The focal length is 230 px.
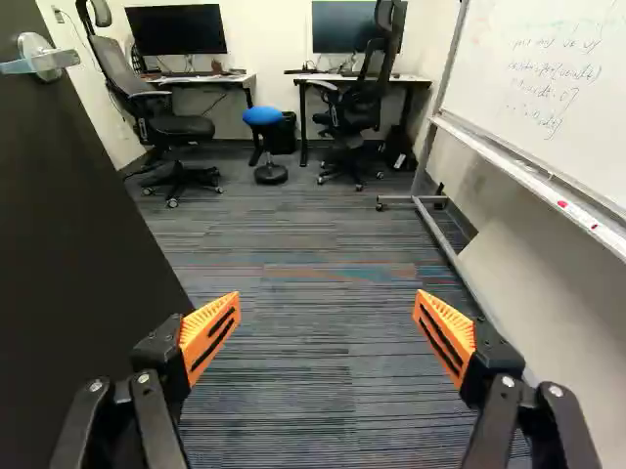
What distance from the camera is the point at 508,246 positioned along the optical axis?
107.0 centimetres

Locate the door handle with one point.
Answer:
(45, 62)

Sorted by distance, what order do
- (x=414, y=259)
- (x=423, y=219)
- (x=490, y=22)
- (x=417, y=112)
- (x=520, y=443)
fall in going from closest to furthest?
(x=520, y=443) < (x=490, y=22) < (x=414, y=259) < (x=423, y=219) < (x=417, y=112)

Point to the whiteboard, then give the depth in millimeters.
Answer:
(547, 89), 726 millimeters

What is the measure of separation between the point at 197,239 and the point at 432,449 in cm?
163.9

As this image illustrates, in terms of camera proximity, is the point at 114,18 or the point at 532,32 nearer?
the point at 532,32

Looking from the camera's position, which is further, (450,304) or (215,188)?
(215,188)

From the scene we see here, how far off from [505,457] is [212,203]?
2.15 metres

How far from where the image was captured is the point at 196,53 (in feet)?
7.12

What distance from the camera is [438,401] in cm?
86.8

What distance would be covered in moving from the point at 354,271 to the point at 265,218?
2.733ft

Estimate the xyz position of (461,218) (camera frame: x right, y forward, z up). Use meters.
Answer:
(1.013, 1.673, 0.189)

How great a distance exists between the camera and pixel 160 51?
6.984 feet

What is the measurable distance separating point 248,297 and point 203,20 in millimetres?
2466

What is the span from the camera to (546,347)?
33.17 inches

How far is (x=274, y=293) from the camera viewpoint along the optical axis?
1250 mm

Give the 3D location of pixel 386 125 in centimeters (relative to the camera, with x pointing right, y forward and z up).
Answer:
(78.0, 275.5, 141.6)

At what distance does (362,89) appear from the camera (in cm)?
171.0

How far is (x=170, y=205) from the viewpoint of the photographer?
186.1cm
